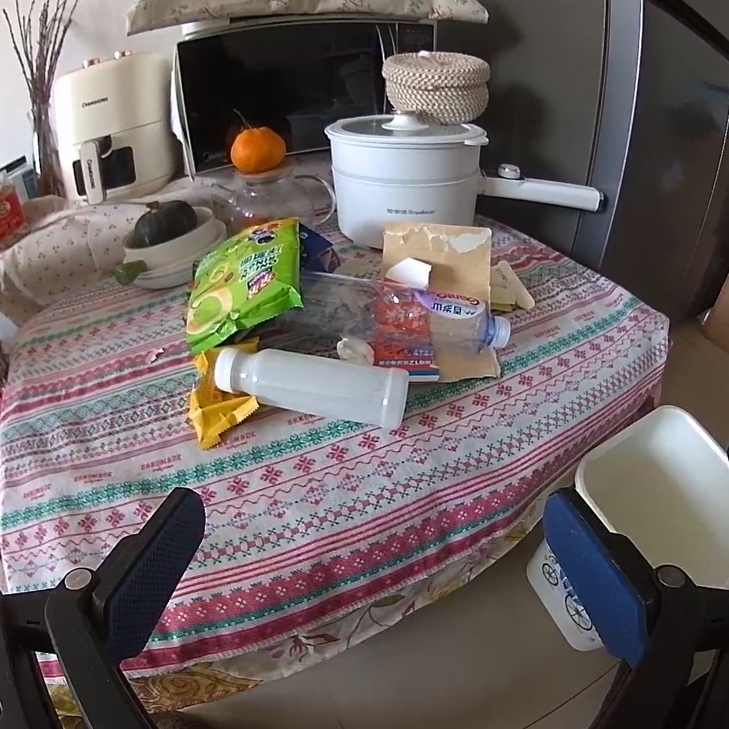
Prompt: If this photo were printed and then turned round through a half circle, which side would the white bin @ (661,484) be on, right or left?
Response: Left

Prompt: If a marble started at the yellow wrapper and rolled straight toward the left edge of the photo, would it cross the photo's centre line?
Response: No

